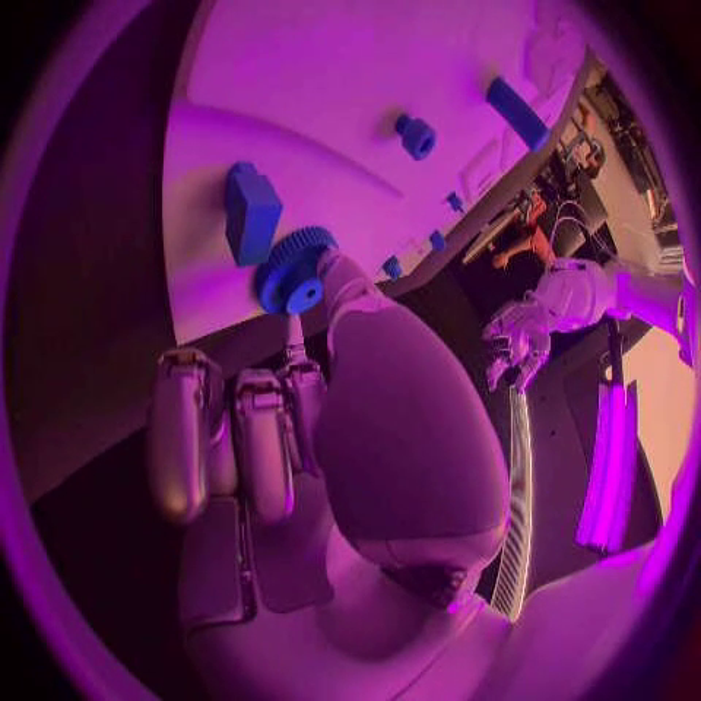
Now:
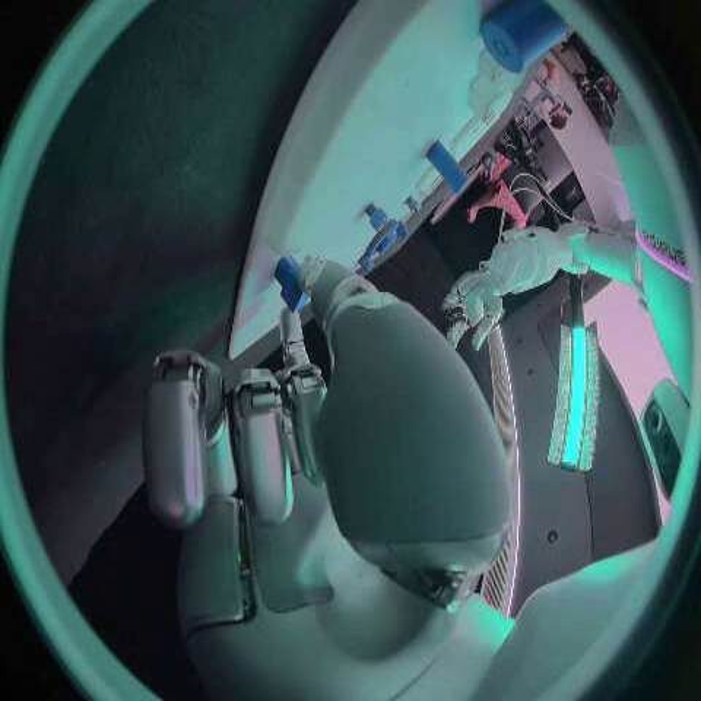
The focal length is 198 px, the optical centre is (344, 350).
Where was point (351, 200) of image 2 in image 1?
[378, 74]
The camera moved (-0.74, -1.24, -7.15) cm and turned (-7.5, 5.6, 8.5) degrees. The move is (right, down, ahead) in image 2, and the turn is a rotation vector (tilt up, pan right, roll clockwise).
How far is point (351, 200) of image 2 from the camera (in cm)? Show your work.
Match in image 1: (378, 74)
Lens distortion: too large to triangulate
Depth by eye ≈ 10.3 cm
